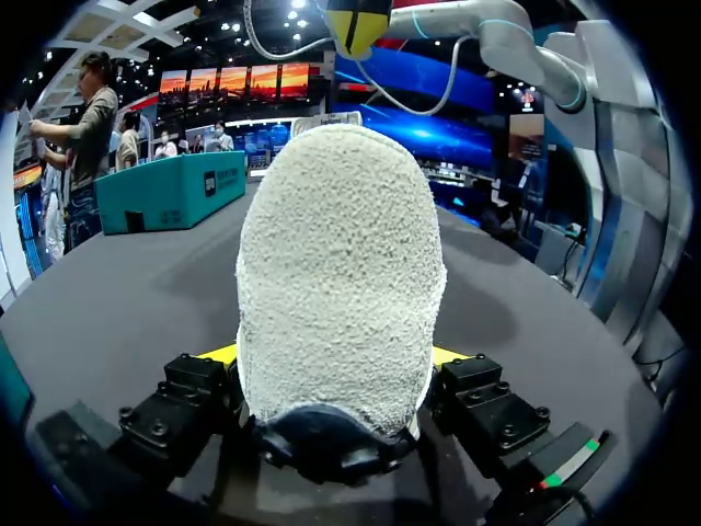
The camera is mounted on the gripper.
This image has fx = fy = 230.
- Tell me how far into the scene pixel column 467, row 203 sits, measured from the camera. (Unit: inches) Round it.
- 100 in
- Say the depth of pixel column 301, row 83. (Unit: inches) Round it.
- 154 in
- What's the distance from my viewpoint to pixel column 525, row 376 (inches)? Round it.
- 5 in
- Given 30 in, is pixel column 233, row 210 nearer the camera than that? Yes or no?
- Yes
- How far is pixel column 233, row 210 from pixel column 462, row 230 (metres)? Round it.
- 0.51 m
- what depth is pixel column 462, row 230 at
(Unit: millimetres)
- 437 mm
